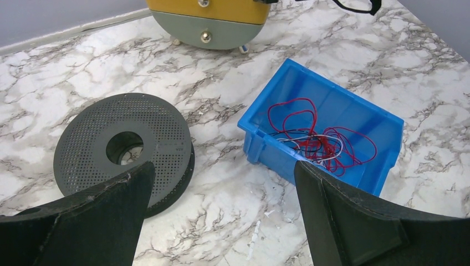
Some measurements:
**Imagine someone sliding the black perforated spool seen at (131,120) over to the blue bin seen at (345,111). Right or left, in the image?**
Right.

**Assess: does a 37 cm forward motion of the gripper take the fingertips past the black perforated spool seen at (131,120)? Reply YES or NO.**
YES.

